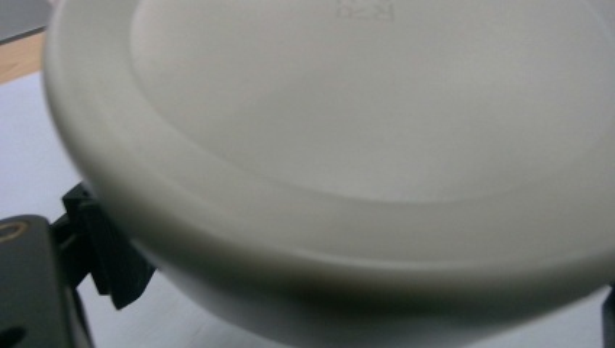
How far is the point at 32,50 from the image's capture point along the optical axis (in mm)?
291

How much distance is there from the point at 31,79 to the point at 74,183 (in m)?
0.122

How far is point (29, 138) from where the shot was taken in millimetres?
211

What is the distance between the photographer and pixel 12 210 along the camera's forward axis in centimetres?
18.1

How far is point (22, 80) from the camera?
244mm

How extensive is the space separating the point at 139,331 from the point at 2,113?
19.6 centimetres

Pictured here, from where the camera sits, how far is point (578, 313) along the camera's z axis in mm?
159

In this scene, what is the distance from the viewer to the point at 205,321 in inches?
6.01

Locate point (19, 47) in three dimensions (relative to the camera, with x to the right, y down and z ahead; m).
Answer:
(-0.271, -0.120, 0.294)

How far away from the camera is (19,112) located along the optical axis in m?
0.224

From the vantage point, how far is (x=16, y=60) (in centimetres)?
28.1

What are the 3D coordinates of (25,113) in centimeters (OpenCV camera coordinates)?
(-20.3, -4.3, 22.4)

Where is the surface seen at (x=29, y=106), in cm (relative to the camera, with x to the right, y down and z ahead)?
(-20.3, -4.9, 22.8)

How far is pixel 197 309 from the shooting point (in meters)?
0.155
